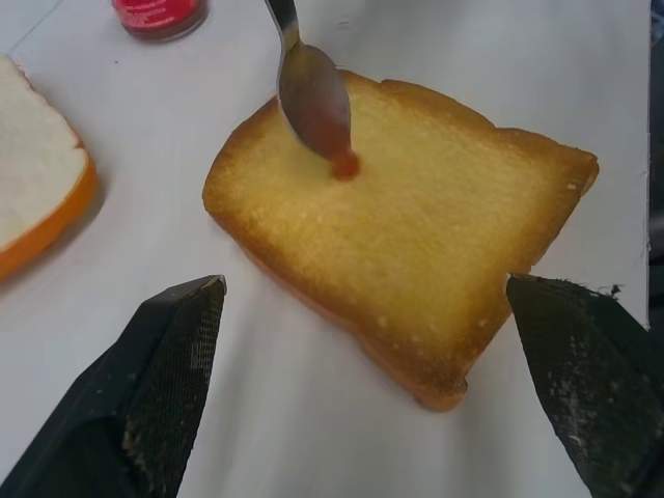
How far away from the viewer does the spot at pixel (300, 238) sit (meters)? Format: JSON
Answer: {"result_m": 0.153}
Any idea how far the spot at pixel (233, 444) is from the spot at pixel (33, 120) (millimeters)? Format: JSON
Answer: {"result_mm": 190}
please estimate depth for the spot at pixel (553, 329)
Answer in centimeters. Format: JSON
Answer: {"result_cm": 8.0}
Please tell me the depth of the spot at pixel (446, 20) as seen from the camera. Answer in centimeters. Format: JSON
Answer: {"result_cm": 23.1}
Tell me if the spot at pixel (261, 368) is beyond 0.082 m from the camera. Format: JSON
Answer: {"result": true}
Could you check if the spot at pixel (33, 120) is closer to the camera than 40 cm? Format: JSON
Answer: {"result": true}
